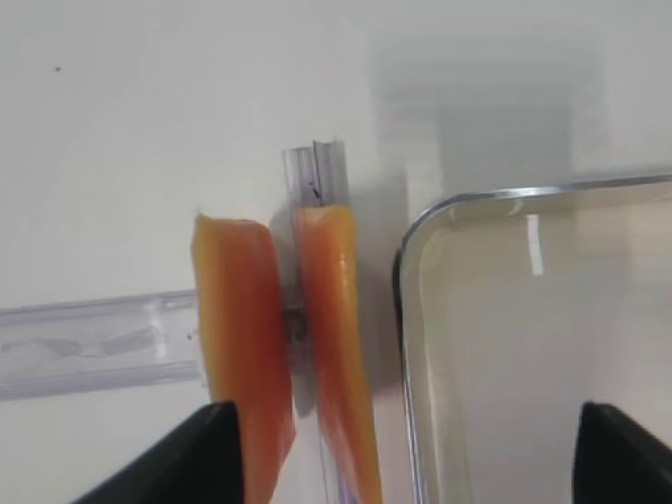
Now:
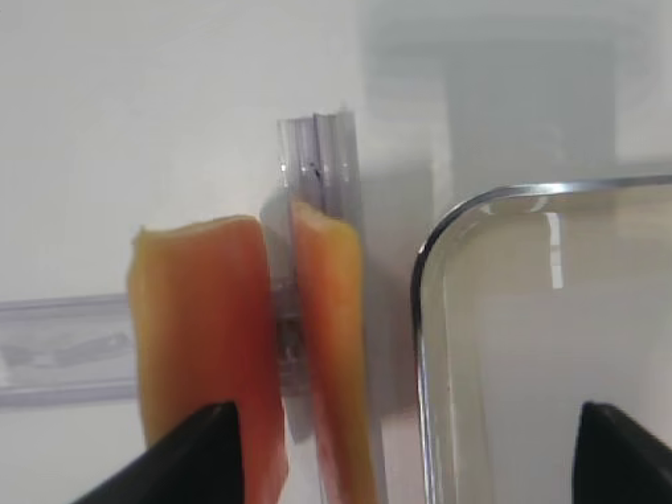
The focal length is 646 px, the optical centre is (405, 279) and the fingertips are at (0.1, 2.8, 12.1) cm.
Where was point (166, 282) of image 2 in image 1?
[217, 260]
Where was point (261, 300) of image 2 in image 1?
[273, 293]
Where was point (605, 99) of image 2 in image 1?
[559, 123]
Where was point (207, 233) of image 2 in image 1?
[240, 227]
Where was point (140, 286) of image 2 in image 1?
[201, 261]
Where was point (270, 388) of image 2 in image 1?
[280, 367]
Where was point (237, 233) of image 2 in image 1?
[257, 234]
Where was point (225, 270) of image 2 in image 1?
[250, 262]
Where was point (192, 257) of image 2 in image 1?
[232, 244]
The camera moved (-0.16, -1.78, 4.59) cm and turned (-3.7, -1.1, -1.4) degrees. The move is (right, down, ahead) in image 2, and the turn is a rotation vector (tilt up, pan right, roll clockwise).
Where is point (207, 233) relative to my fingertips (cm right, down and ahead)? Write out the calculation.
Same point in image 1: (240, 227)
Lens distortion: small
With the camera's turn undone = (240, 227) rotated by (3.7, 1.1, 1.4) degrees = (254, 181)
Shift in y = 181 - 233 = -52 px
Pixels from centre = 181 - 279 = -98 px
Depth = (focal length × move down - pixels from centre × move ahead) / shift = (646 × (-1.78) - (-98) × 4.59) / (-52) = (-1149.88 - (-449.82)) / (-52) = -700.06 / (-52) = 13.5 cm
Right of the camera = (x - centre x) × depth / focal length = (207 - 405) × 13.5 / 646 = -4.1 cm
Down from the camera = (y - centre y) × depth / focal length = (233 - 279) × 13.5 / 646 = -1.0 cm
Offset = (right, down, depth) - fingertips = (-4.1, -1.0, 13.5) - (0.1, 2.8, 12.1) = (-4.2, -3.8, 1.4) cm
If I closed now, would that point be between the fingertips? no
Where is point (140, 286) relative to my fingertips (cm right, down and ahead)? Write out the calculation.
Same point in image 1: (201, 261)
Lens distortion: small
With the camera's turn undone = (201, 261) rotated by (3.7, 1.1, 1.4) degrees = (215, 215)
Shift in x = 215 - 140 = 75 px
Pixels from centre = 215 - 405 = -190 px
Depth = (focal length × move right - pixels from centre × move ahead) / shift = (646 × (-0.16) - (-190) × 4.59) / 75 = (-103.36 - (-872.1)) / 75 = 768.74 / 75 = 10.2 cm
Right of the camera = (x - centre x) × depth / focal length = (140 - 405) × 10.2 / 646 = -4.2 cm
Down from the camera = (y - centre y) × depth / focal length = (286 - 279) × 10.2 / 646 = 0.1 cm
Offset = (right, down, depth) - fingertips = (-4.2, 0.1, 10.2) - (0.1, 2.8, 12.1) = (-4.3, -2.7, -1.9) cm
If I closed now, would that point be between the fingertips? no
